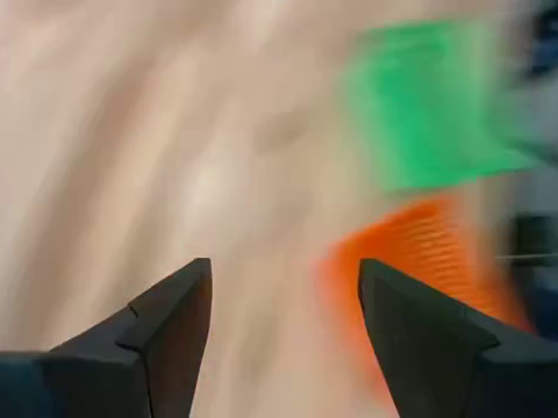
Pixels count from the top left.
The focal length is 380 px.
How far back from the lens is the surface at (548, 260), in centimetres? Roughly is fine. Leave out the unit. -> 39
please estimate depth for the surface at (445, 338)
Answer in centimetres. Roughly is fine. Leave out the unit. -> 7
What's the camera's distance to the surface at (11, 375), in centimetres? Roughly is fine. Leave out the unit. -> 3
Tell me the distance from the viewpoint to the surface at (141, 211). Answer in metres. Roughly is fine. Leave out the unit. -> 0.28
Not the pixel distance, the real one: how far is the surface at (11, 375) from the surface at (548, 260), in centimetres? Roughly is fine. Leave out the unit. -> 46
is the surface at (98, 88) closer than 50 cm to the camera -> yes
